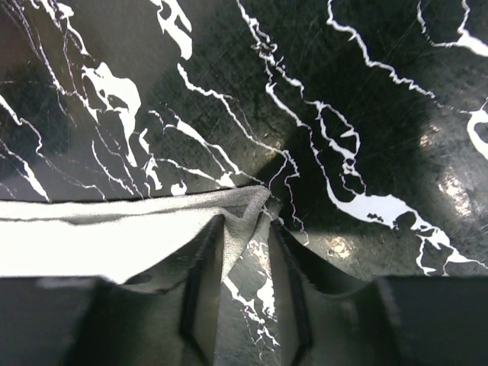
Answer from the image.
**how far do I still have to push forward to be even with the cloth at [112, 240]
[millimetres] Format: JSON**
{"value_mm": 25}

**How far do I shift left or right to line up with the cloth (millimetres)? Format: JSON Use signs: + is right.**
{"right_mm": -93}

